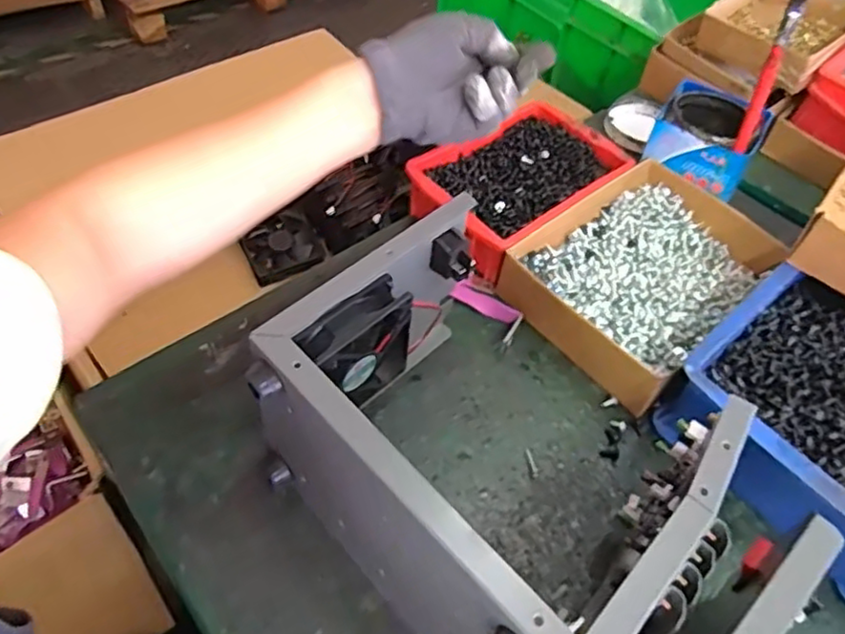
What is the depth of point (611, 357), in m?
0.557
